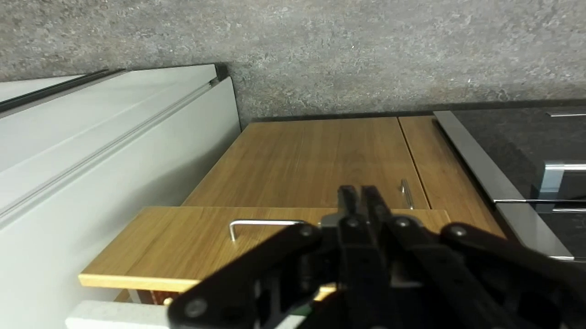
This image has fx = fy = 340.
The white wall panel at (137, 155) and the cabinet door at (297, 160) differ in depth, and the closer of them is the white wall panel.
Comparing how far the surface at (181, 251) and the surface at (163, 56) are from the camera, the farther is the surface at (163, 56).
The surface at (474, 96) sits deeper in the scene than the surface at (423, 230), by 0.911 meters.
